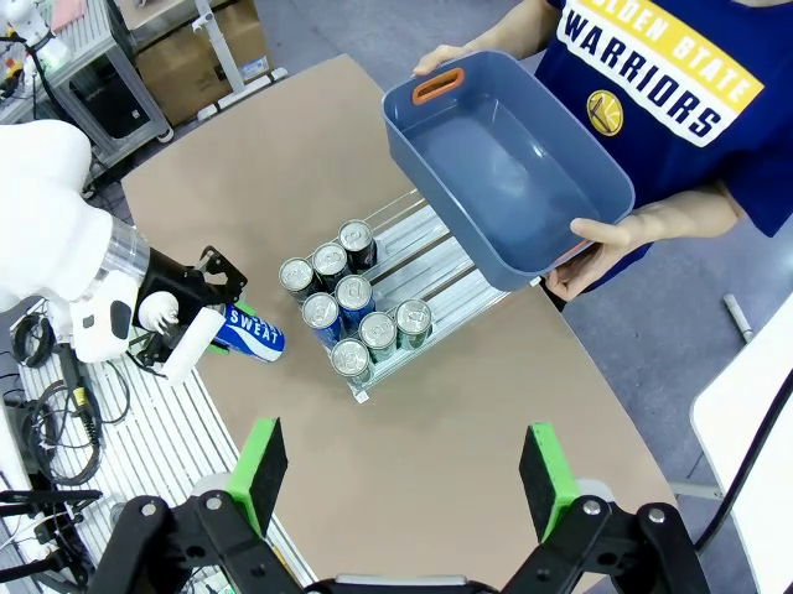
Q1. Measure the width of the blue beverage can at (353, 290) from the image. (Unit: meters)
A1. 0.046 m

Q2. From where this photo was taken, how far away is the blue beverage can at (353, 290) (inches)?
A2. 24.5 in

